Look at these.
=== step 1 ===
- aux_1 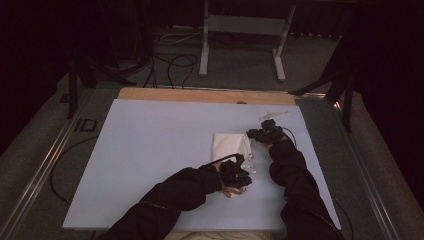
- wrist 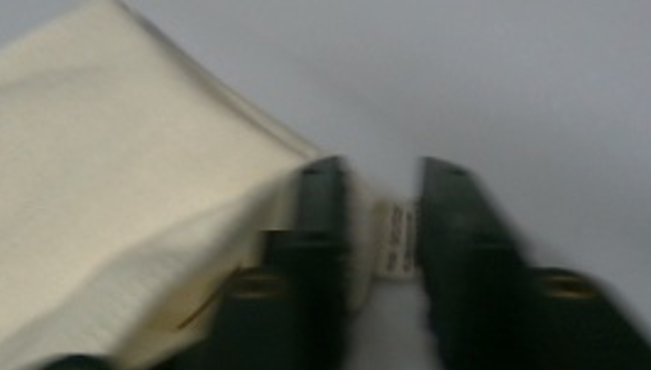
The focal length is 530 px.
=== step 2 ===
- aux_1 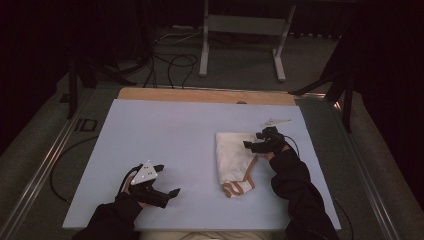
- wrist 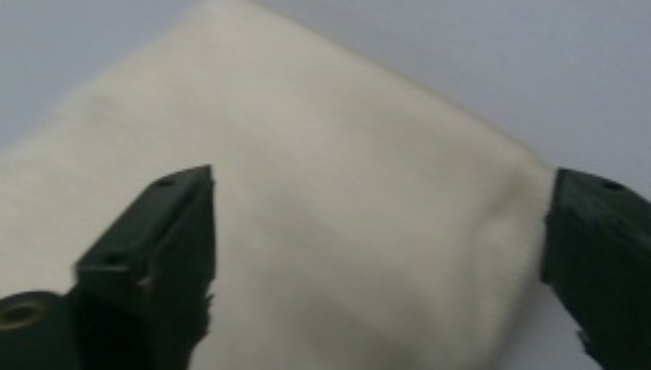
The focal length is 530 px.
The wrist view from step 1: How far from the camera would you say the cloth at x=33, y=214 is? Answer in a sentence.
The distance from the camera to the cloth at x=33, y=214 comes out to 5.8 inches.
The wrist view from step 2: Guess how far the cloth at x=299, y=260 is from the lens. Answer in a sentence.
The cloth at x=299, y=260 has a depth from the camera of 6.1 inches.
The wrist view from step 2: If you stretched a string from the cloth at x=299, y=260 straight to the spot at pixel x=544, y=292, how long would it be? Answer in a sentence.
A straight line from the cloth at x=299, y=260 to the spot at pixel x=544, y=292 would be 2.7 inches long.
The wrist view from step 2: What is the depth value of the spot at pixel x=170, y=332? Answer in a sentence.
The camera depth at the spot at pixel x=170, y=332 is 2.9 inches.
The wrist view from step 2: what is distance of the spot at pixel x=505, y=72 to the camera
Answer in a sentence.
The distance from the camera to the spot at pixel x=505, y=72 is 7.0 inches.
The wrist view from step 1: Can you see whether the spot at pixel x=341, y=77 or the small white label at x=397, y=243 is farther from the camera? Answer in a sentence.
From the camera's viewpoint, the farther of the spot at pixel x=341, y=77 and the small white label at x=397, y=243 is the spot at pixel x=341, y=77.
